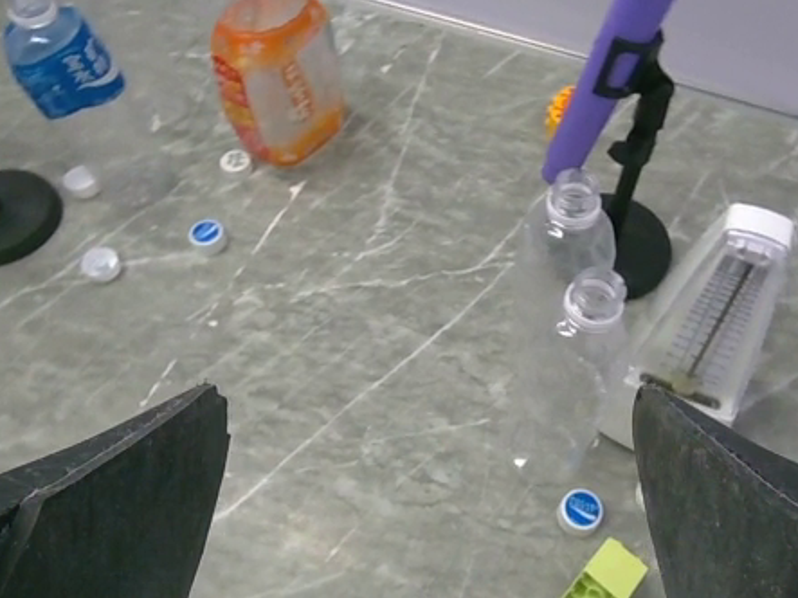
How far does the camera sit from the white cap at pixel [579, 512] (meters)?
Estimated at 0.499 meters.
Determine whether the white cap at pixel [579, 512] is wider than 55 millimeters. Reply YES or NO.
NO.
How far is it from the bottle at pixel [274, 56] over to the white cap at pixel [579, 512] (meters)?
Estimated: 0.435 meters.
